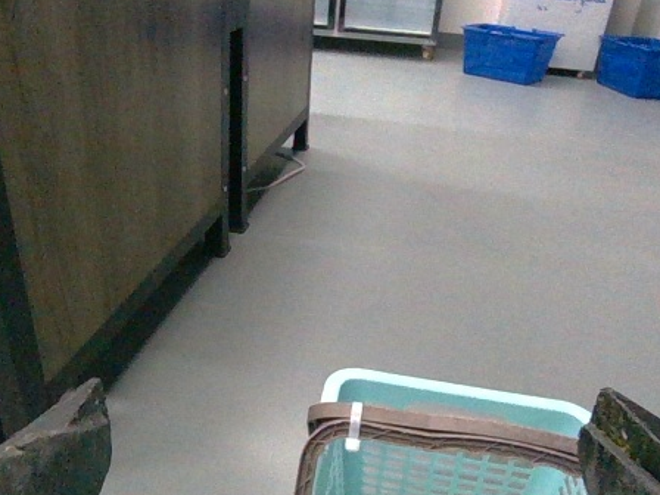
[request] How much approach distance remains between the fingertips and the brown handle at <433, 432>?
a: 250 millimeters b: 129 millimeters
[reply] a
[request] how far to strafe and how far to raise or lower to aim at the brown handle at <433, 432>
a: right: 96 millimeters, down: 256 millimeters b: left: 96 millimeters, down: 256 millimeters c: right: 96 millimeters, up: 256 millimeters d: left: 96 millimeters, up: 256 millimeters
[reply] a
